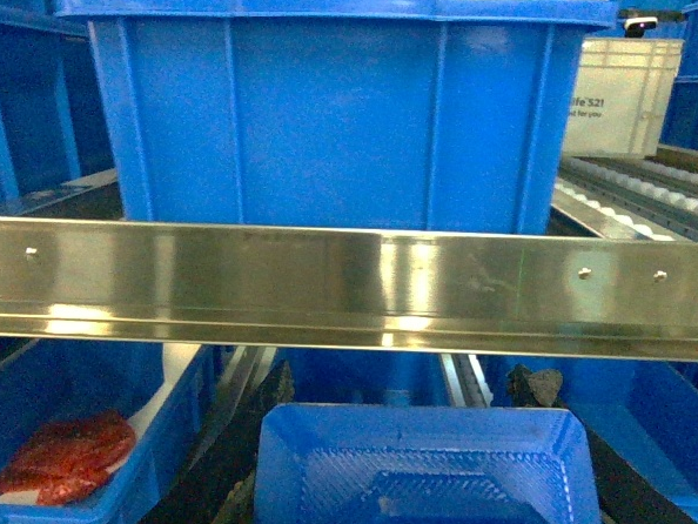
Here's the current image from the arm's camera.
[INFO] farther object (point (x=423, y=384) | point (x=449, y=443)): point (x=423, y=384)
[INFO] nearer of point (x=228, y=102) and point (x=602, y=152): point (x=228, y=102)
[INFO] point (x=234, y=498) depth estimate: 6.4 cm
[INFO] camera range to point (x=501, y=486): 6.0 cm
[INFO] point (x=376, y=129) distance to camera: 31.7 cm
